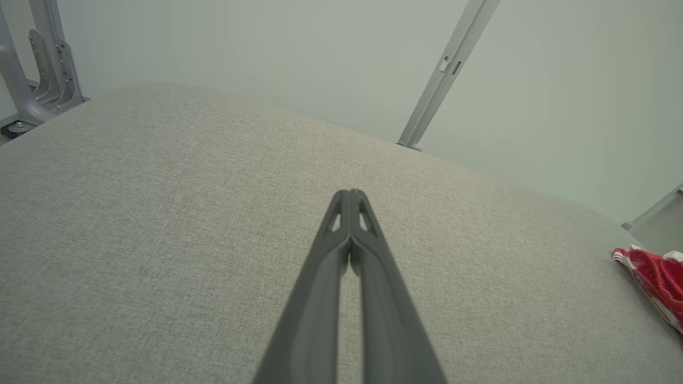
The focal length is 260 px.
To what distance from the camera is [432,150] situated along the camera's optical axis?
2.712 ft

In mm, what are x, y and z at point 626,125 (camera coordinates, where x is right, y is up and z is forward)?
(850, 170, 741)

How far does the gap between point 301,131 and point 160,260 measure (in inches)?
10.31

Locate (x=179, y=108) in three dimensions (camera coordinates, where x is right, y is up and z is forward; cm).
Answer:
(-22.8, 10.4, 36.0)

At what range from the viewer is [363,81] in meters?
0.699

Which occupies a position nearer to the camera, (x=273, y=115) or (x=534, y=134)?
(x=273, y=115)

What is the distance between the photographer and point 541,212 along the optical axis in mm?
450

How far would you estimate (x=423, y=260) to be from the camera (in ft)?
0.888

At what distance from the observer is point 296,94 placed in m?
0.725

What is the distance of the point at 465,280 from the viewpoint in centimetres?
26.8

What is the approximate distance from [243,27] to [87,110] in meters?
0.434

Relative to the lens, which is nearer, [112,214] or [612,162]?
[112,214]

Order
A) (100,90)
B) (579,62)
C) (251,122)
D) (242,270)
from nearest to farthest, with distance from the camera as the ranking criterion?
1. (242,270)
2. (251,122)
3. (579,62)
4. (100,90)

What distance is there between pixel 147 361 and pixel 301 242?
5.24 inches

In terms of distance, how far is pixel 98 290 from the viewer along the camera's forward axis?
0.168m

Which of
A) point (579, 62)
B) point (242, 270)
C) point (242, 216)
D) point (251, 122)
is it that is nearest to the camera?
point (242, 270)

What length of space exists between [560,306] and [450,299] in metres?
0.151

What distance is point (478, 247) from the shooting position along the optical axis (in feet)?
1.030

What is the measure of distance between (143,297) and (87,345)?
38 millimetres

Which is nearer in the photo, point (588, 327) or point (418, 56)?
point (588, 327)

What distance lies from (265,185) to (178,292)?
0.426ft

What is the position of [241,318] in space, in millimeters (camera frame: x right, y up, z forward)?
(-72, -98, 184)

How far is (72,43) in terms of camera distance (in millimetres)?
659
